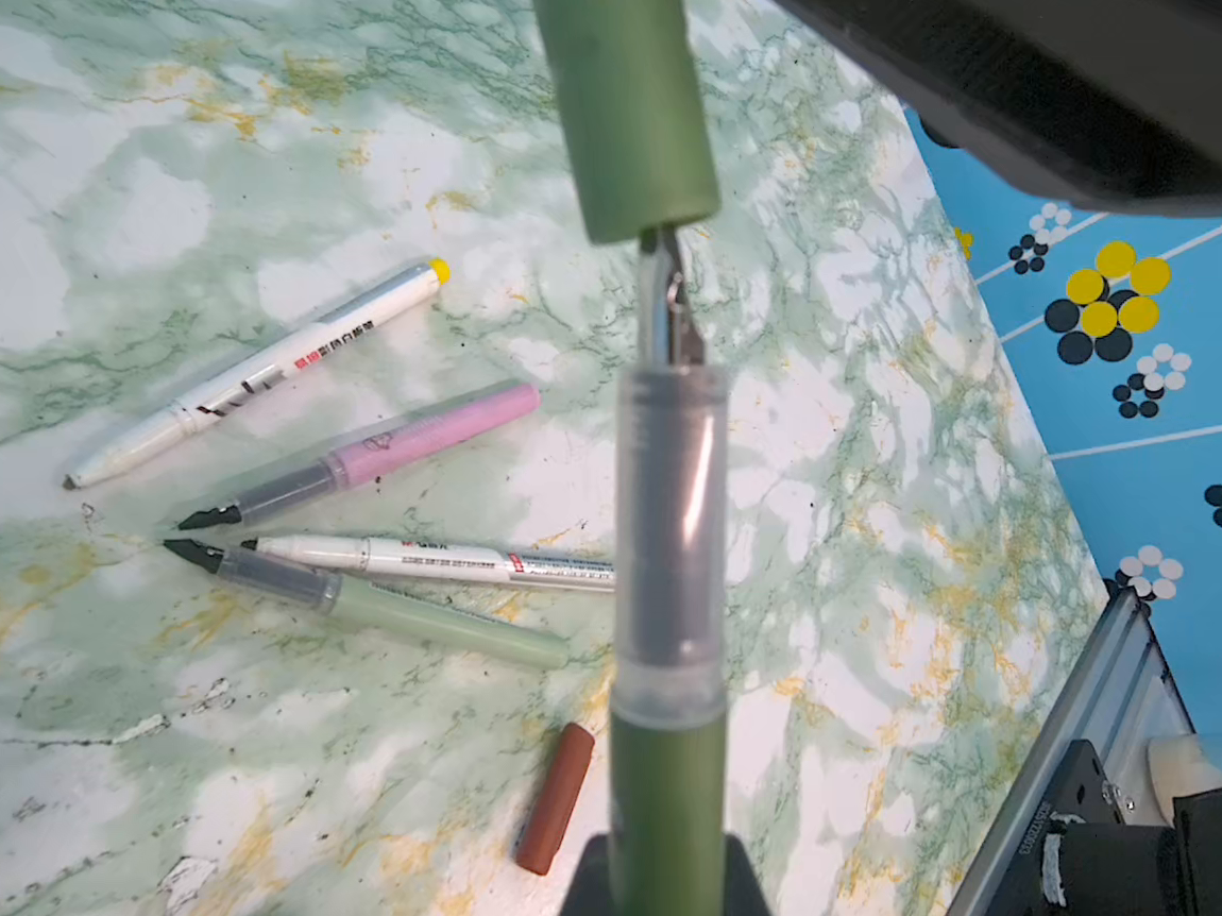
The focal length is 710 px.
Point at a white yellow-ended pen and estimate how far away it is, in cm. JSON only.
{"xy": [328, 333], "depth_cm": 22.1}
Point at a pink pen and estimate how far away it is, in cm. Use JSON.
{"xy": [371, 457], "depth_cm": 21.9}
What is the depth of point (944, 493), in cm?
46.6
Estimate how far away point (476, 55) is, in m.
0.307
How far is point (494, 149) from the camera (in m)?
0.299
